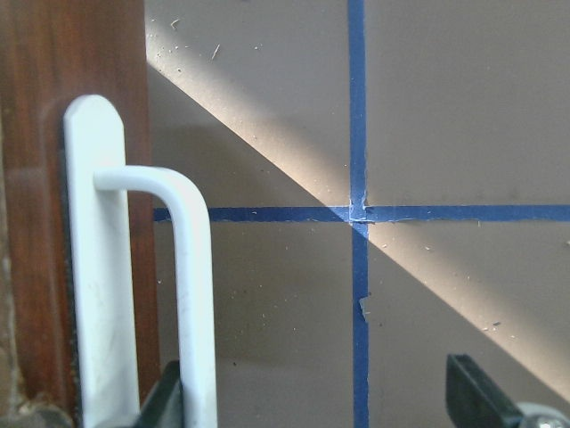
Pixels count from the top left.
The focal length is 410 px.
In the real scene, the surface at (184, 291) and the surface at (110, 301) are separated by 2.5 cm, point to point.
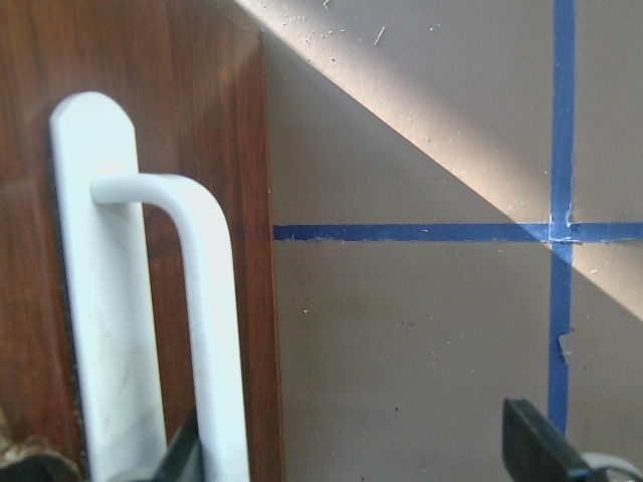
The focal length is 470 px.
In the real scene, the surface at (84, 143) and the surface at (482, 175) are separated by 19.3 cm, point to point.
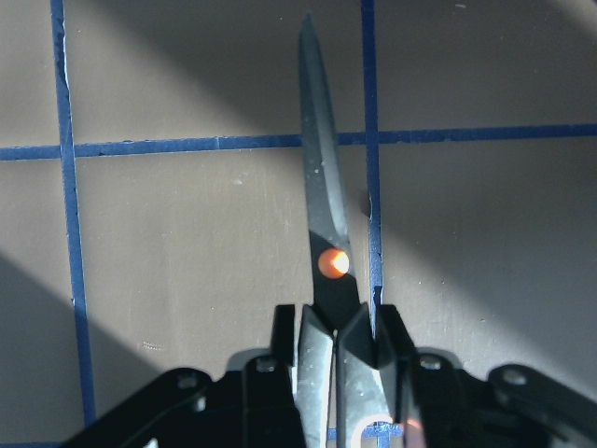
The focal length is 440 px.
In the real scene, the surface at (535, 116) and the surface at (174, 75) are separated by 28.2 cm, point to point.
